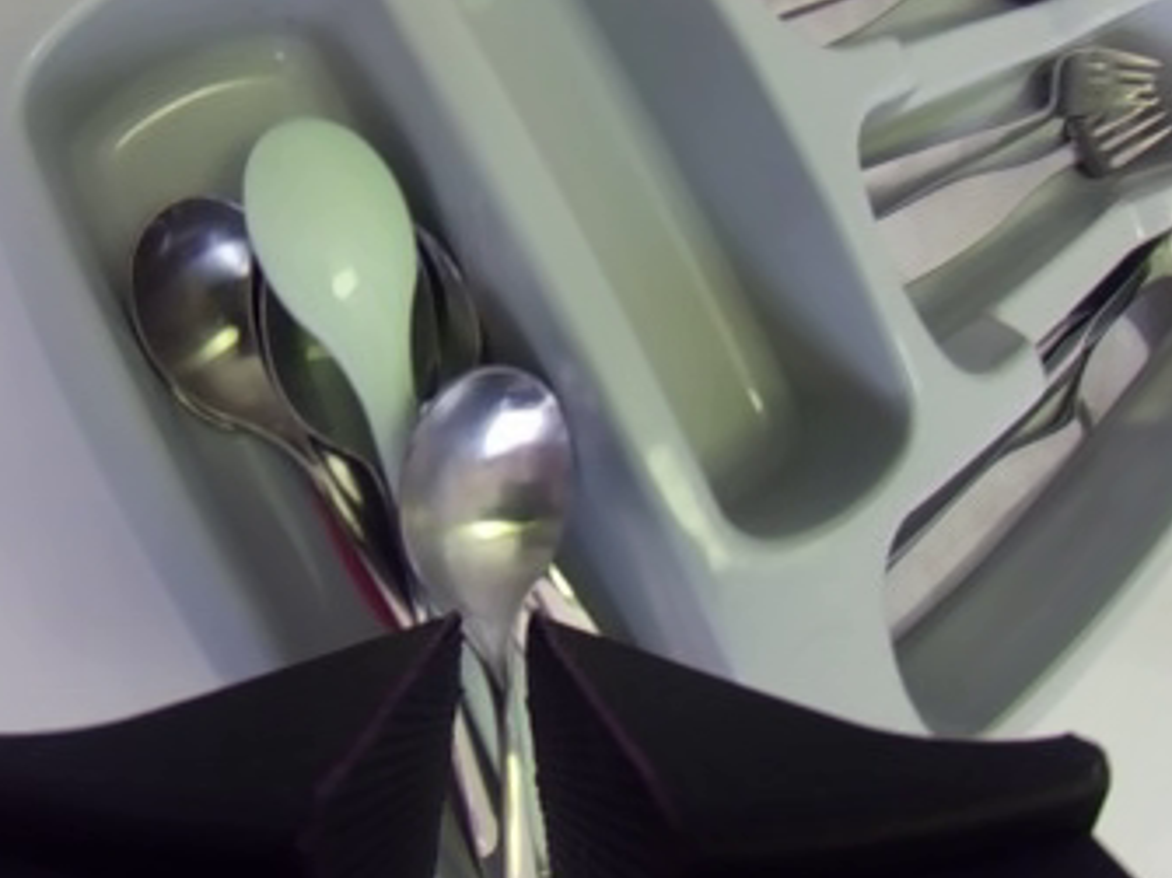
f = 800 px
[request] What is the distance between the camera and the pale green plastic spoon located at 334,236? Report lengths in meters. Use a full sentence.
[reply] From where the picture was taken, the pale green plastic spoon located at 334,236 is about 0.112 meters away.
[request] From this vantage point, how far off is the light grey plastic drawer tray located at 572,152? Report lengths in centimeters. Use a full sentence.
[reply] The range from the camera to the light grey plastic drawer tray located at 572,152 is 14.2 centimeters.
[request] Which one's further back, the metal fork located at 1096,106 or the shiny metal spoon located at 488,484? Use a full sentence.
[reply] Comparing the metal fork located at 1096,106 with the shiny metal spoon located at 488,484, the object at greater depth is the metal fork.
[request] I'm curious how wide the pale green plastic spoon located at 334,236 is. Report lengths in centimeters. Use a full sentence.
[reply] The pale green plastic spoon located at 334,236 has a width of 2.0 centimeters.
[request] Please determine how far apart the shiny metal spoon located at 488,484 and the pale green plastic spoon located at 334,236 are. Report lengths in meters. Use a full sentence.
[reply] The distance of the shiny metal spoon located at 488,484 from the pale green plastic spoon located at 334,236 is about 0.042 meters.
